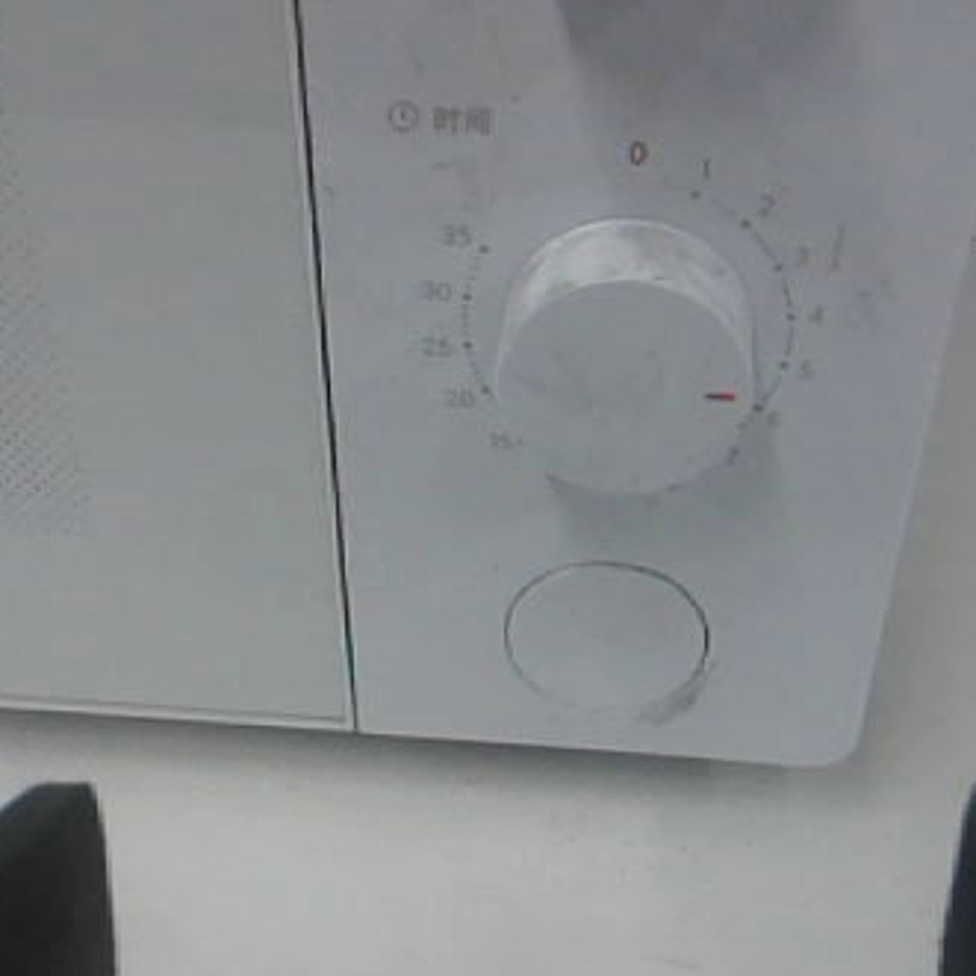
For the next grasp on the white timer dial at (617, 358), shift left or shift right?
Right
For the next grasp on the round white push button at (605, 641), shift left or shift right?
Right
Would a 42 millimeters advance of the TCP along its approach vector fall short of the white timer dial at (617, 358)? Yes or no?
Yes
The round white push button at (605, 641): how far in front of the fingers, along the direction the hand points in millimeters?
131 millimeters
